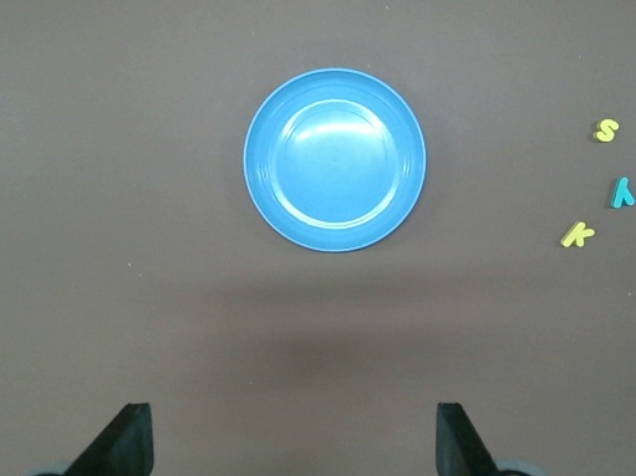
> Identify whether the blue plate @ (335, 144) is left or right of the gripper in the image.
Right
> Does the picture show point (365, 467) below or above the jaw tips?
Below
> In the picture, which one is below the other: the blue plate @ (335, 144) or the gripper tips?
The gripper tips
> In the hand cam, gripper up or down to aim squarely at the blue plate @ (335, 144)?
Up
